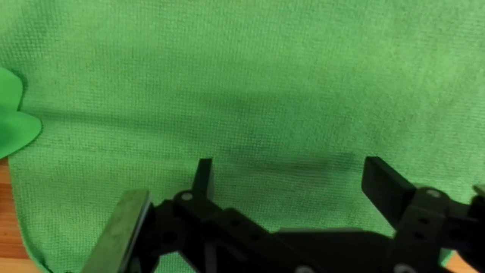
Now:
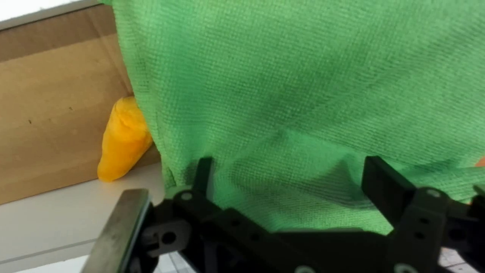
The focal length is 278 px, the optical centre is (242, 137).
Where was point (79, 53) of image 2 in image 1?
out of view
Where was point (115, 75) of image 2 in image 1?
out of view
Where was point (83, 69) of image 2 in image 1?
out of view
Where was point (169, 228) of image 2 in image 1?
on the gripper
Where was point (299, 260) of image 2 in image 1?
on the gripper
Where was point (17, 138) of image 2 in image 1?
out of view
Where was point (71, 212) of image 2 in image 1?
out of view
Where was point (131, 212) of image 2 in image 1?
on the gripper
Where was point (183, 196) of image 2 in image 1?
on the gripper
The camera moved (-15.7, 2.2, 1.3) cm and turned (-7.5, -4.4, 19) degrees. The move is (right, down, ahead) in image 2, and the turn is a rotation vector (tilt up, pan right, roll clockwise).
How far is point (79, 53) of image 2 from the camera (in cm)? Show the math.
Same point in image 1: out of view, so can't triangulate
Depth ≈ 22.9 cm
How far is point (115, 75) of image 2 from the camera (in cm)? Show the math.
Same point in image 1: out of view, so can't triangulate
Depth ≈ 24.2 cm
